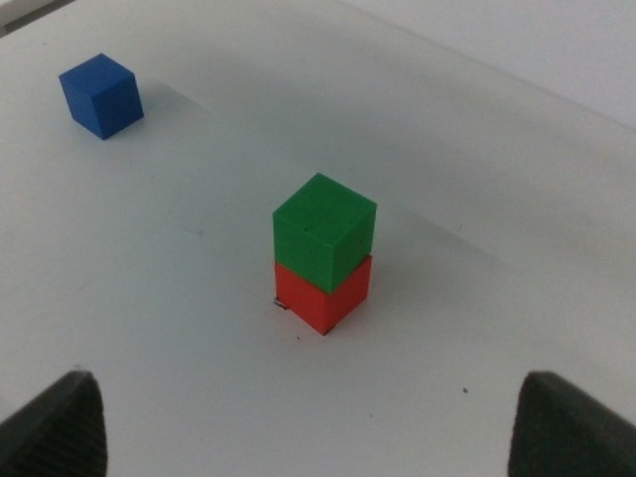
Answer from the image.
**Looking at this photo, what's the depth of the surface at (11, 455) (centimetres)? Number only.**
8.2

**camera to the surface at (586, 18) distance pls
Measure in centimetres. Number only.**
60.3

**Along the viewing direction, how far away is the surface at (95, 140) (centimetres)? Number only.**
62.1

